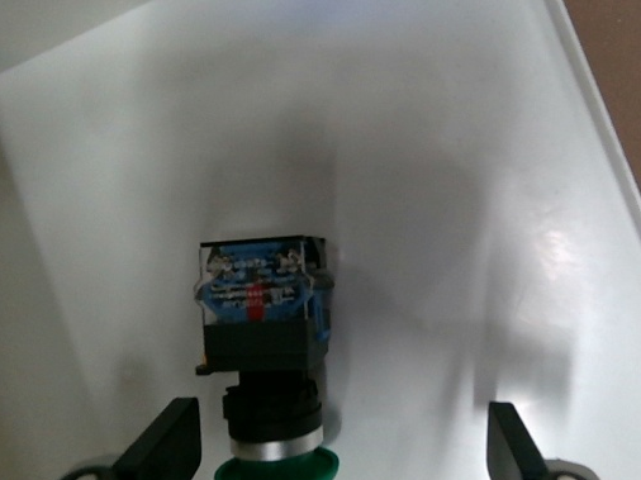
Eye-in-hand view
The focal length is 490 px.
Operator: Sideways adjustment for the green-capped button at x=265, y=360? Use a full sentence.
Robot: In the left-right direction, the green-capped button at x=265, y=360 is displaced from the claw by 23 millimeters left.
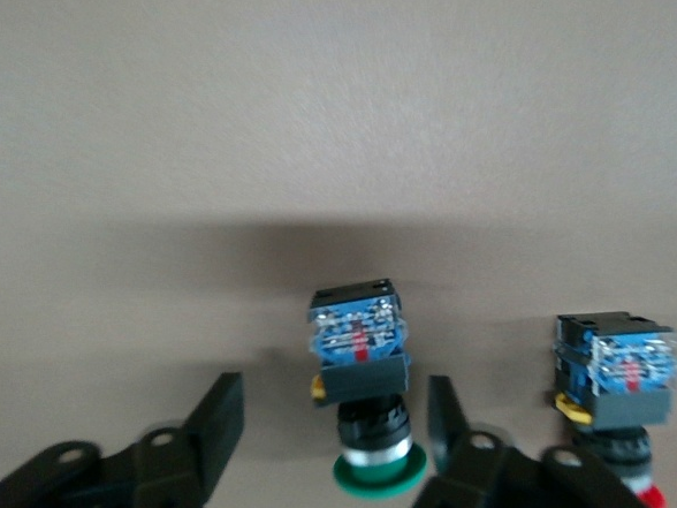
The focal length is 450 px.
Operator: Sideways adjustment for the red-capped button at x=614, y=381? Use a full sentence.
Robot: In the left-right direction, the red-capped button at x=614, y=381 is displaced from the claw by 107 millimeters right.
